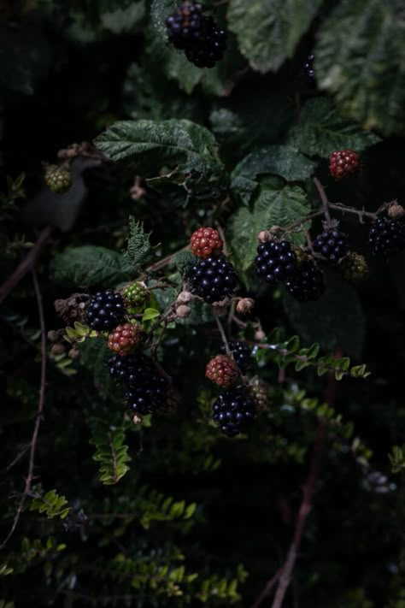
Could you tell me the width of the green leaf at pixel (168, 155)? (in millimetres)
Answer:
I'd say 31 mm.
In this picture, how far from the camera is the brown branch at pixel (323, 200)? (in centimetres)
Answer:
Estimated at 39.4 cm.
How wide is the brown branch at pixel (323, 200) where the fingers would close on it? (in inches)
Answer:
I'd say 0.1 in.
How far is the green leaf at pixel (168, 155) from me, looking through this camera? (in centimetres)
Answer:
The camera is 41.6 cm from the green leaf at pixel (168, 155).
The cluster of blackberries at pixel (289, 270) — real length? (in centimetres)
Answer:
Around 3.0 cm, longest side.
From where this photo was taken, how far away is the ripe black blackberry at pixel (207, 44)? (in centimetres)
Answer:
Looks like 36.5 cm.
